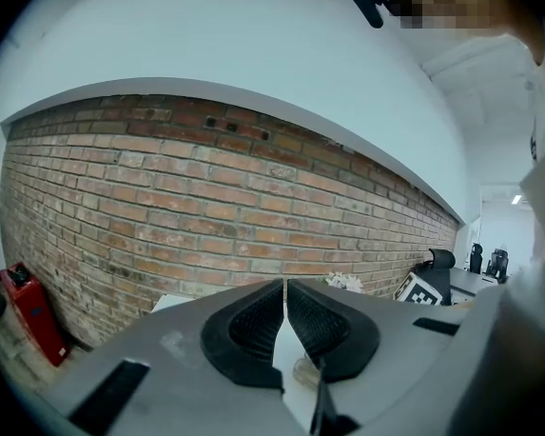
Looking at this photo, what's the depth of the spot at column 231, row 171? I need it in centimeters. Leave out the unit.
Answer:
44.8
